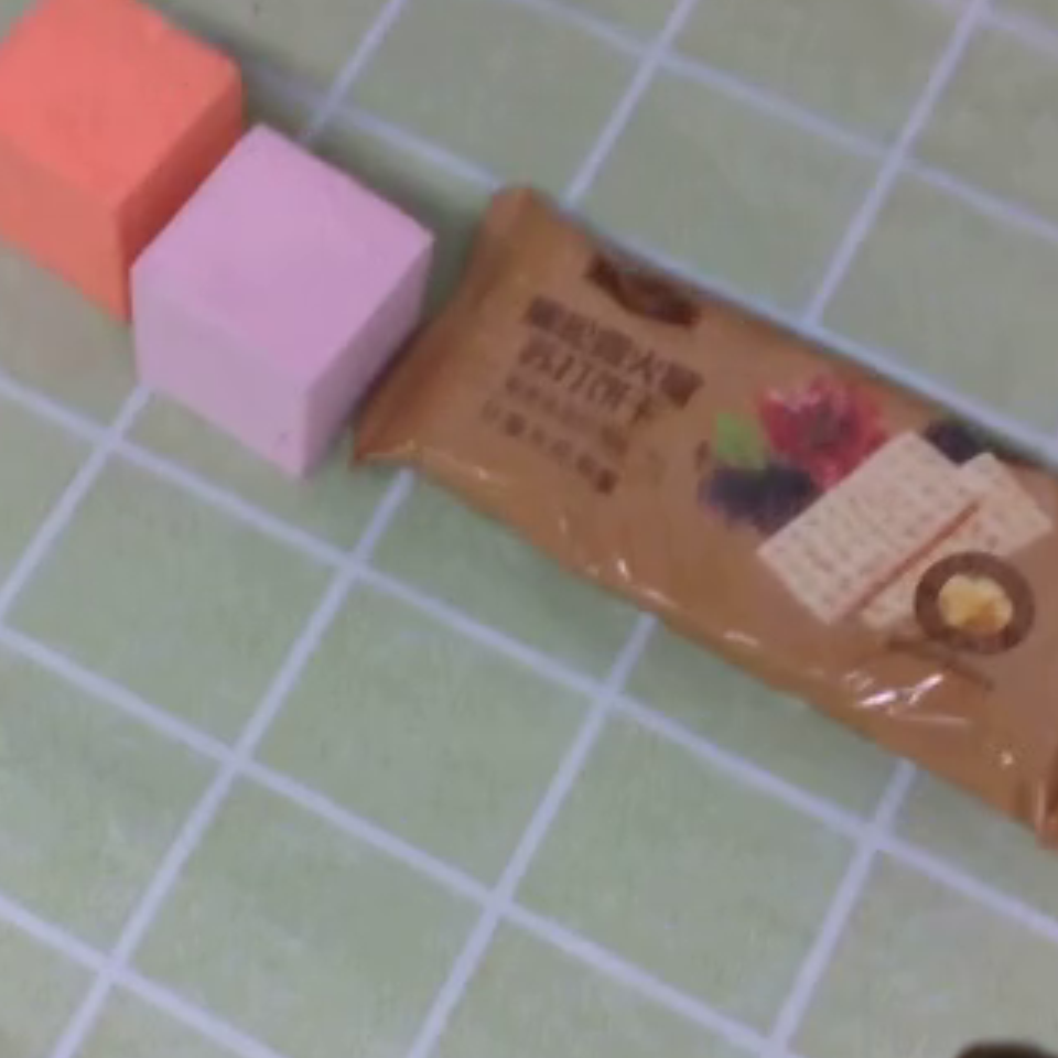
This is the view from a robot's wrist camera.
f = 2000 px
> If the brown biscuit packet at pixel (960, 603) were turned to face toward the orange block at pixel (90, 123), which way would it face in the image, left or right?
Left.
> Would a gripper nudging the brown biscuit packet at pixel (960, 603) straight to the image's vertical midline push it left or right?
Left.
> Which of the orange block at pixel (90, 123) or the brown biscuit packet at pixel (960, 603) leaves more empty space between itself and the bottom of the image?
The orange block.
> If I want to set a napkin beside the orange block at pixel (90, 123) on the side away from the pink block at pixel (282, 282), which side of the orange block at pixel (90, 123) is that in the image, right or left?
Left.
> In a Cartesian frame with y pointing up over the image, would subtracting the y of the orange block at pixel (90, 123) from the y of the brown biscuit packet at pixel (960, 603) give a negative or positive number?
Negative.
